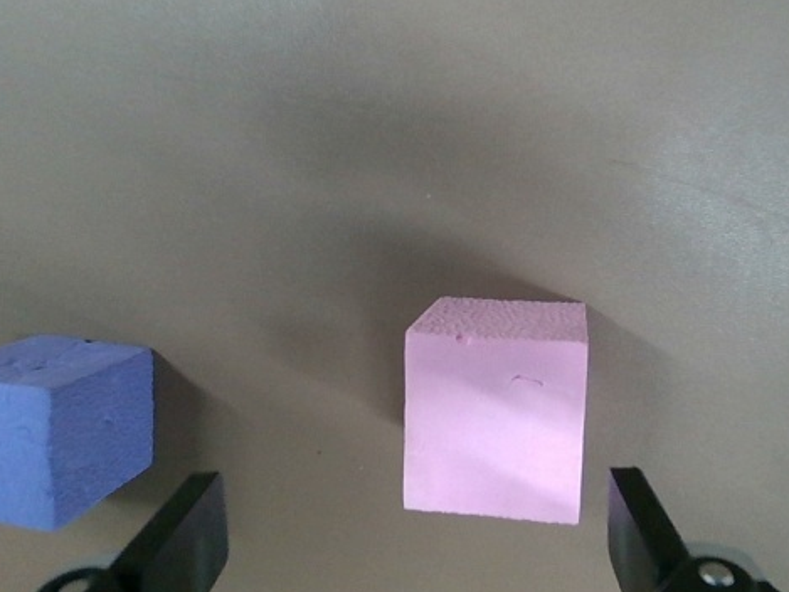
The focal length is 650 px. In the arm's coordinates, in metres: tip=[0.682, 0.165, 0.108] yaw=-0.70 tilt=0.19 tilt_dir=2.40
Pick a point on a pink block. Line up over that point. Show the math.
Pink block: pixel (497, 369)
Going straight down, the gripper lands at: (459, 403)
Gap right in the picture ≈ 0.012 m
Gap up in the picture ≈ 0.012 m
Picture right, in the arm's axes = (cos(yaw), sin(yaw)) = (cos(-0.70), sin(-0.70)) = (0.765, -0.644)
Picture up, in the arm's axes = (-sin(yaw), cos(yaw)) = (0.644, 0.765)
Move = gap right × picture right + gap up × picture up = 0.012 × (0.765, -0.644) + 0.012 × (0.644, 0.765) = (0.017, 0.001) m
New position = tip + move = (0.682, 0.165) + (0.017, 0.001) = (0.699, 0.166) m
Distance to move = √(0.017² + 0.001²) = 0.017 m
Lined up already (within 0.02 m)? 0.017 < 0.02, so yes
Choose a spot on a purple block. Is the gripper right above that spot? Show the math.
Purple block: pixel (41, 422)
Going straight down, the gripper lands at: (459, 403)
Gap right in the picture ≈ -0.160 m
Gap up in the picture ≈ -0.015 m
Picture right, in the arm's axes = (cos(yaw), sin(yaw)) = (cos(-0.70), sin(-0.70)) = (0.765, -0.644)
Picture up, in the arm's axes = (-sin(yaw), cos(yaw)) = (0.644, 0.765)
Move = gap right × picture right + gap up × picture up = -0.160 × (0.765, -0.644) + (-0.015) × (0.644, 0.765) = (-0.132, 0.092) m
New position = tip + move = (0.682, 0.165) + (-0.132, 0.092) = (0.550, 0.257) m
Distance to move = √((-0.132)² + 0.092²) = 0.161 m
Lined up (within 0.02 m)? 0.161 ≥ 0.02, so no
